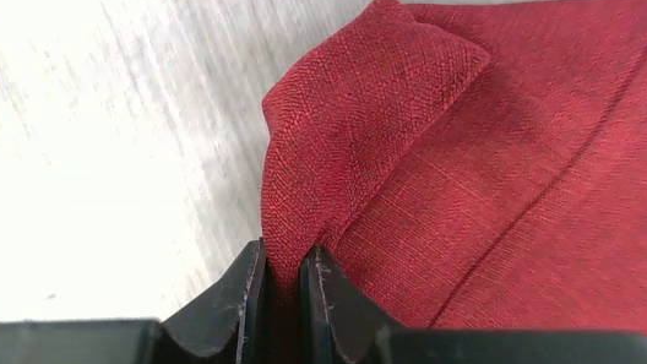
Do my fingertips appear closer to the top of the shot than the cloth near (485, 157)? No.
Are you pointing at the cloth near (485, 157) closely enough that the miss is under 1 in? No.
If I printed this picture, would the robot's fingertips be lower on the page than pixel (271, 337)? No.
